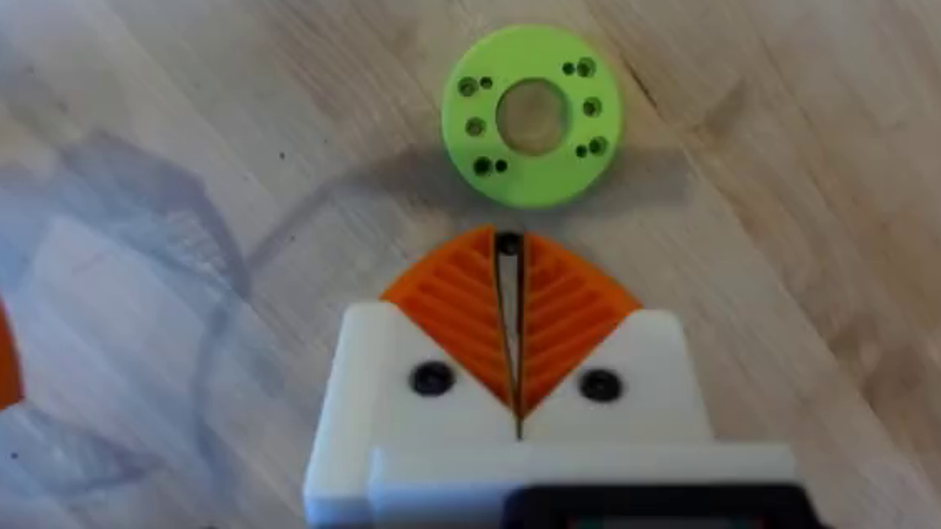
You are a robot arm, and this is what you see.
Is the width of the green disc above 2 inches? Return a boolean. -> true
